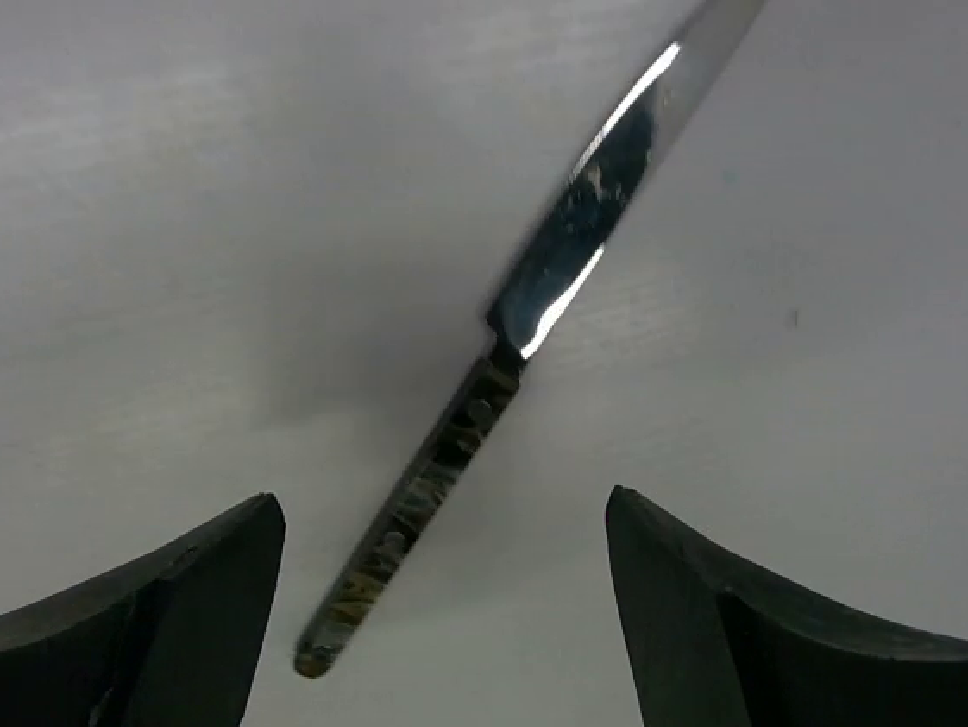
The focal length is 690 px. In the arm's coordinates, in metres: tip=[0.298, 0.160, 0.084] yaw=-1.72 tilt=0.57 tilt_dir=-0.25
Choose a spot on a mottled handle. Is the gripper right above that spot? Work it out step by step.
Mottled handle: at (485, 392)
Going straight down, the gripper lands at: (439, 437)
Offset right in the image: about 0.013 m
Offset up in the image: about 0.012 m
Image right, in the arm's axes = (cos(yaw), sin(yaw)) = (cos(-1.72), sin(-1.72)) = (-0.149, -0.989)
Image up, in the arm's axes = (-sin(yaw), cos(yaw)) = (0.989, -0.149)
Move = offset right * image right + offset up * image up = 0.013 * (-0.149, -0.989) + 0.012 * (0.989, -0.149) = (0.010, -0.015) m
New position = tip + move = (0.298, 0.160) + (0.010, -0.015) = (0.308, 0.145) m
Length of the move = sqrt(0.010^2 + (-0.015)^2) = 0.018 m
Lined up (within 0.02 m)? 0.018 < 0.02, so yes
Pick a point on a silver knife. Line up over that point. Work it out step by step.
Silver knife: at (642, 128)
Going straight down, the gripper lands at: (439, 437)
Offset right in the image: about 0.053 m
Offset up in the image: about 0.080 m
Image right, in the arm's axes = (cos(yaw), sin(yaw)) = (cos(-1.72), sin(-1.72)) = (-0.149, -0.989)
Image up, in the arm's axes = (-sin(yaw), cos(yaw)) = (0.989, -0.149)
Move = offset right * image right + offset up * image up = 0.053 * (-0.149, -0.989) + 0.080 * (0.989, -0.149) = (0.071, -0.064) m
New position = tip + move = (0.298, 0.160) + (0.071, -0.064) = (0.369, 0.096) m
Length of the move = sqrt(0.071^2 + (-0.064)^2) = 0.096 m
Already lined up (within 0.02 m)? 0.096 >= 0.02, so no
